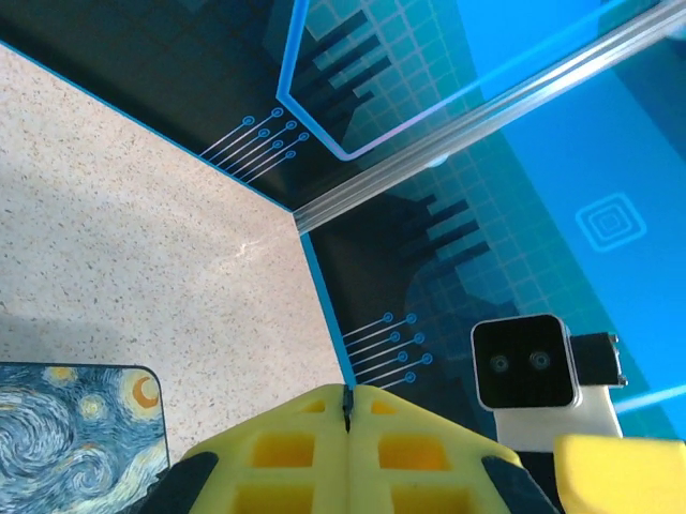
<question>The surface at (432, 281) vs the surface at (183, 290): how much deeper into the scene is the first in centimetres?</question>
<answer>28.4 cm</answer>
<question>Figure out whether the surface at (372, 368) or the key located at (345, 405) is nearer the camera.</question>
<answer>The key located at (345, 405)</answer>
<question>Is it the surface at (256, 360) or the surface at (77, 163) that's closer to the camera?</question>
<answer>The surface at (77, 163)</answer>
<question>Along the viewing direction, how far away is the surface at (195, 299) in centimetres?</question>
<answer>46.1 cm</answer>
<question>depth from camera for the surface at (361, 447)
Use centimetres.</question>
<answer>6.5 cm</answer>
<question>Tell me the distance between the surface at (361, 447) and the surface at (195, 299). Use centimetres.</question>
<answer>43.0 cm</answer>
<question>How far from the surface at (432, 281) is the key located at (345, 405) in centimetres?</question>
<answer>67.5 cm</answer>
